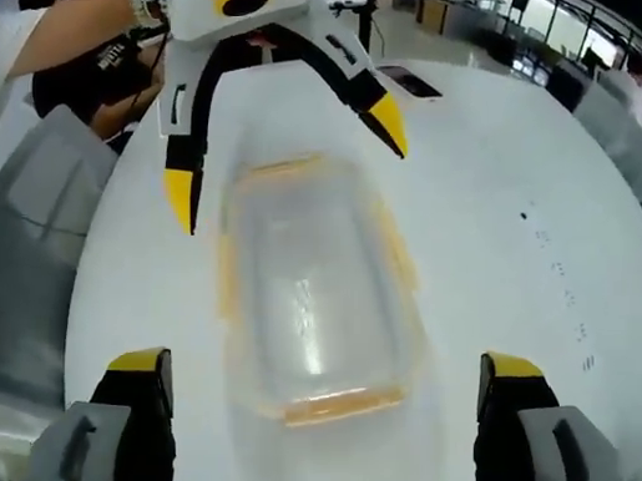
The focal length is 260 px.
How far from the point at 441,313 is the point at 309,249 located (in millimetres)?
136

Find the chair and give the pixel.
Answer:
(18, 261)

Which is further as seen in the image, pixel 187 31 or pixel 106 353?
pixel 106 353

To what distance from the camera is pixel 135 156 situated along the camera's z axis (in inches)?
13.61

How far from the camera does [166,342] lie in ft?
0.656

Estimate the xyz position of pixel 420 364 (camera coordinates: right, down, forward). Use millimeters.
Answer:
(82, 102, 190)

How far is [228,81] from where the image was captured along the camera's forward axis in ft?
1.521

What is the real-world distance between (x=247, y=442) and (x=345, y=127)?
1.264ft

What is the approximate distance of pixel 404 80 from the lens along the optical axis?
430 mm

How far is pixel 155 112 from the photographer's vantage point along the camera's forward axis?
0.424 metres

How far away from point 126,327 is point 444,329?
305 millimetres

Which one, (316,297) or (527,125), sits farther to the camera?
(527,125)

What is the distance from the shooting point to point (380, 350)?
198mm

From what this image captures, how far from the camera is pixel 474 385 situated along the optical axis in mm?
175

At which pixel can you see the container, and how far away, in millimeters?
(317, 304), 221 millimeters

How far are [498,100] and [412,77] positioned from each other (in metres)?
0.226

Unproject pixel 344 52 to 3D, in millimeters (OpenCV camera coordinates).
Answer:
(15, -117, 135)

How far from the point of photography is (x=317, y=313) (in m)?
0.217

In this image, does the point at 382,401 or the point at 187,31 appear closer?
the point at 187,31
